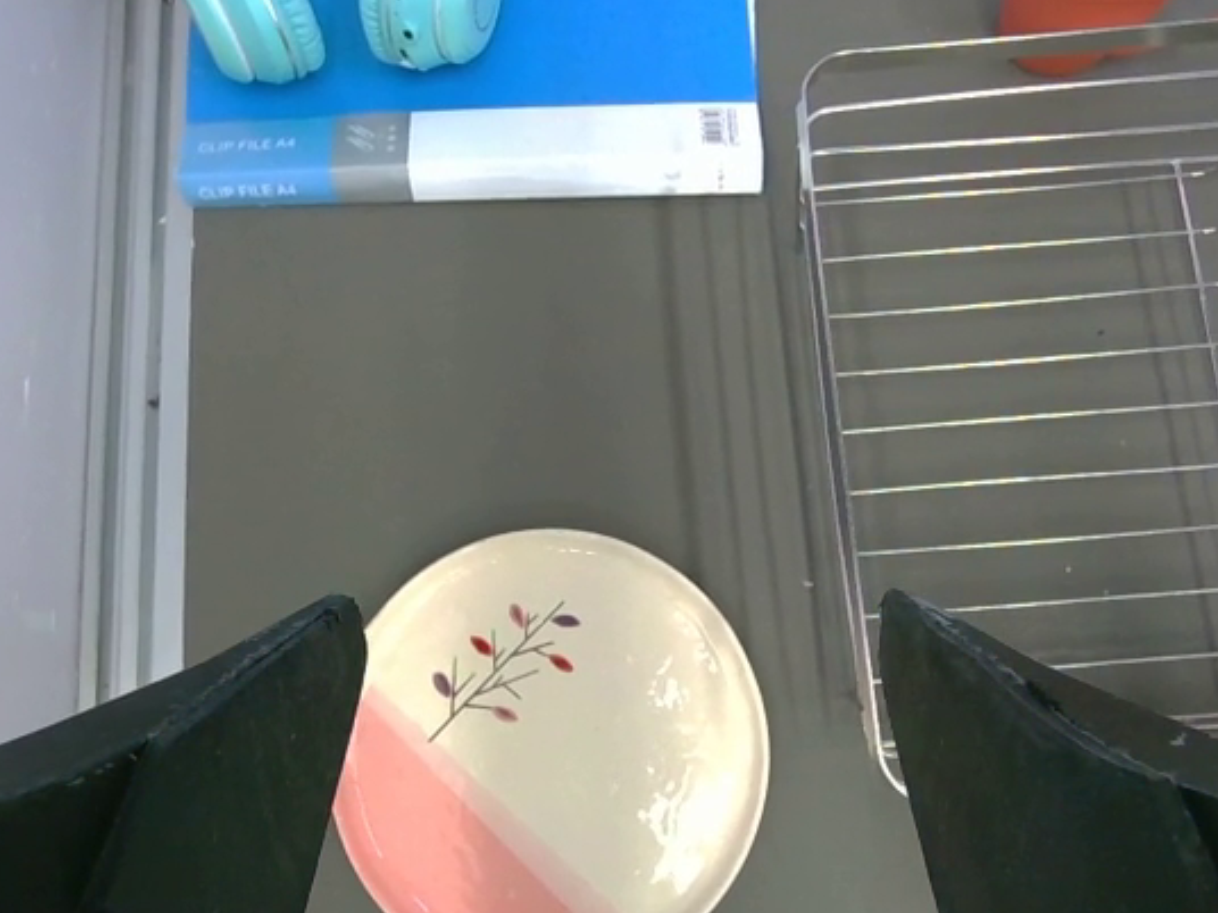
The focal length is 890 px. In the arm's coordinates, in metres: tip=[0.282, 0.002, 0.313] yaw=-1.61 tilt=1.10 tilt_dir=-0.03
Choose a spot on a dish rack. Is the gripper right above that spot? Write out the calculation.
Dish rack: at (1066, 271)
Spot straight below the gripper: (634, 678)
Error right in the picture ≈ 0.230 m
Error up in the picture ≈ 0.212 m
Picture right, in the arm's axes = (cos(yaw), sin(yaw)) = (cos(-1.61), sin(-1.61)) = (-0.039, -0.999)
Picture up, in the arm's axes = (-sin(yaw), cos(yaw)) = (0.999, -0.039)
Move = error right × picture right + error up × picture up = 0.230 × (-0.039, -0.999) + 0.212 × (0.999, -0.039) = (0.203, -0.238) m
Target = tip + move = (0.282, 0.002) + (0.203, -0.238) = (0.485, -0.236) m
Length of the move = √(0.203² + (-0.238)²) = 0.313 m
Lined up (within 0.02 m)? 0.313 ≥ 0.02, so no
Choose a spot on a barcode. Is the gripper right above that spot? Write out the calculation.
Barcode: at (719, 123)
Spot straight below the gripper: (634, 678)
Error right in the picture ≈ 0.047 m
Error up in the picture ≈ 0.292 m
Picture right, in the arm's axes = (cos(yaw), sin(yaw)) = (cos(-1.61), sin(-1.61)) = (-0.039, -0.999)
Picture up, in the arm's axes = (-sin(yaw), cos(yaw)) = (0.999, -0.039)
Move = error right × picture right + error up × picture up = 0.047 × (-0.039, -0.999) + 0.292 × (0.999, -0.039) = (0.290, -0.058) m
Target = tip + move = (0.282, 0.002) + (0.290, -0.058) = (0.572, -0.056) m
Length of the move = √(0.290² + (-0.058)²) = 0.296 m
Lined up (within 0.02 m)? 0.296 ≥ 0.02, so no
